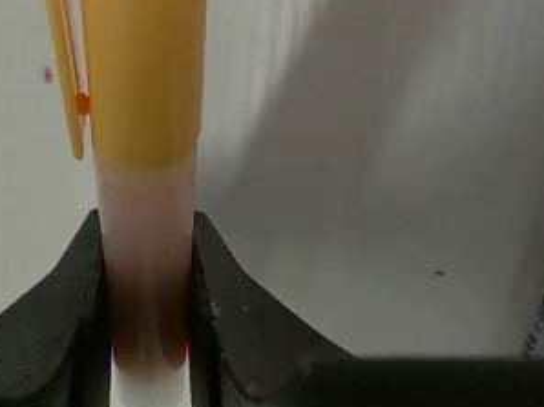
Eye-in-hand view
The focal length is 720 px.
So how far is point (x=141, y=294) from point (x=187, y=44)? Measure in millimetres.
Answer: 46 mm
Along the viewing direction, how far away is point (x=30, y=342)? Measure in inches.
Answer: 3.2 in
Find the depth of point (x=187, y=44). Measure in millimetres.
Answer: 81 mm
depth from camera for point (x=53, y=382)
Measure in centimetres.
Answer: 6.8 cm
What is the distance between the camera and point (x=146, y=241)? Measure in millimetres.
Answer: 103 mm
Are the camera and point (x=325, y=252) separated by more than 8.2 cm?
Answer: yes
